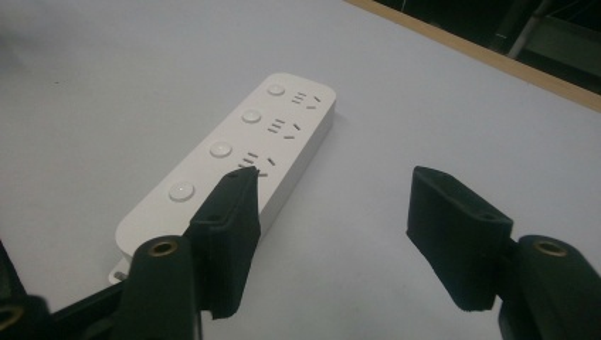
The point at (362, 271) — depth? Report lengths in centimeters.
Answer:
20.0cm.
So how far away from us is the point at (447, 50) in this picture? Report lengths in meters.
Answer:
0.424m.
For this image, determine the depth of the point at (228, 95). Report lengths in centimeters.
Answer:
31.3cm.
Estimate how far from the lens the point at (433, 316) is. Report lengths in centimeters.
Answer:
18.6cm.
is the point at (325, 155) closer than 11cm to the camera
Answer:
No.
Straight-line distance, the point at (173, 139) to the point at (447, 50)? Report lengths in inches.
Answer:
14.9in.
